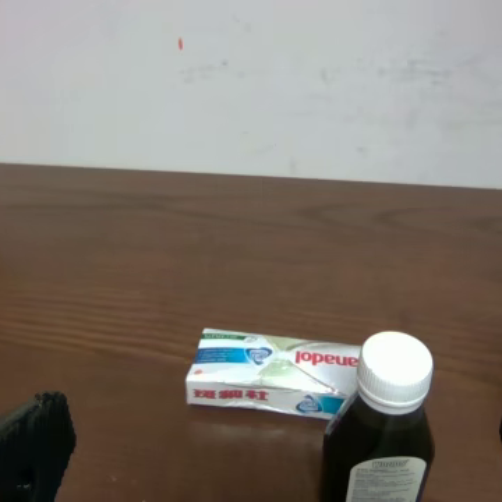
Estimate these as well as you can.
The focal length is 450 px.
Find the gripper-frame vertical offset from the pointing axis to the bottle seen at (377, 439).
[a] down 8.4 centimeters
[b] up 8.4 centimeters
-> [a] down 8.4 centimeters
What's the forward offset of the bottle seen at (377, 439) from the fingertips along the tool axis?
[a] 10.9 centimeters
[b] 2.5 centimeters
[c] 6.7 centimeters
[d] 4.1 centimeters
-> [c] 6.7 centimeters
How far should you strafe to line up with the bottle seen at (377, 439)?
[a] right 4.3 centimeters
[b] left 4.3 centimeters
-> [a] right 4.3 centimeters
